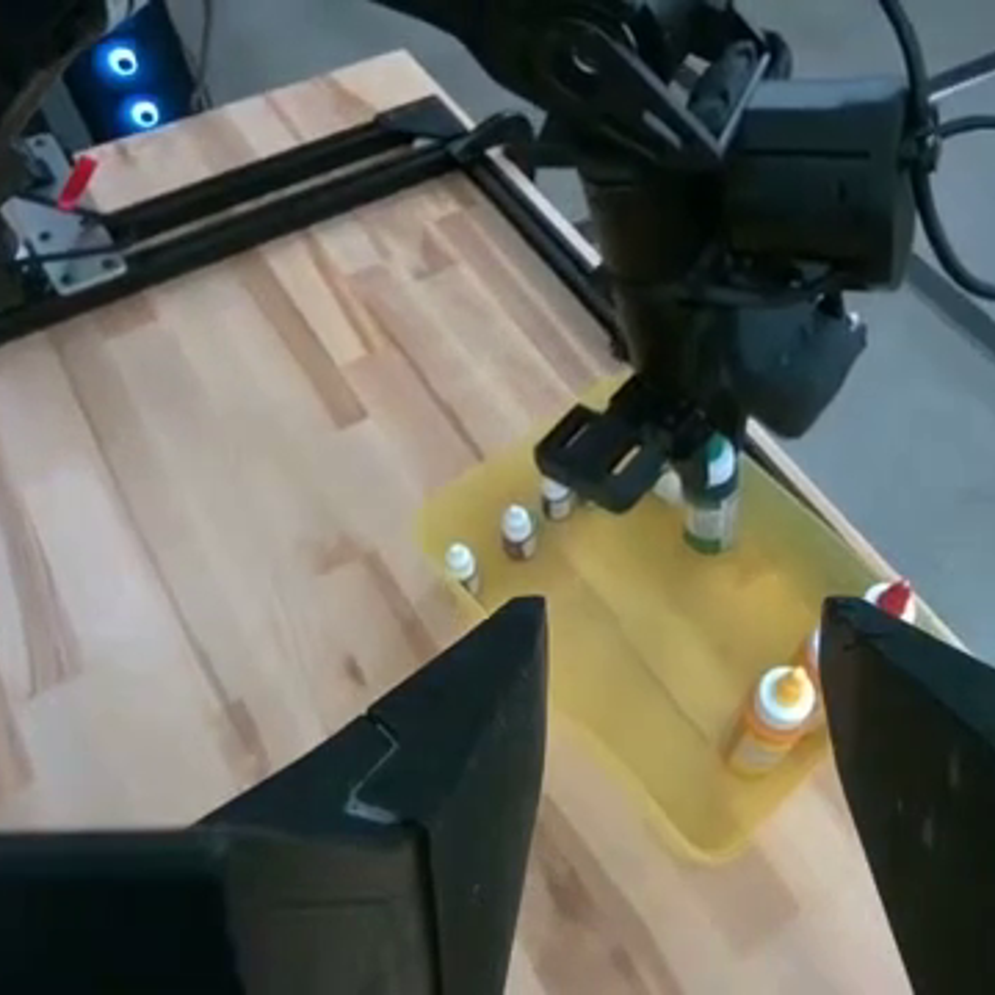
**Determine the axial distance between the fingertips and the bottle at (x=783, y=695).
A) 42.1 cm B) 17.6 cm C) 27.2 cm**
C

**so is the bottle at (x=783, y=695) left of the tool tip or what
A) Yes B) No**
B

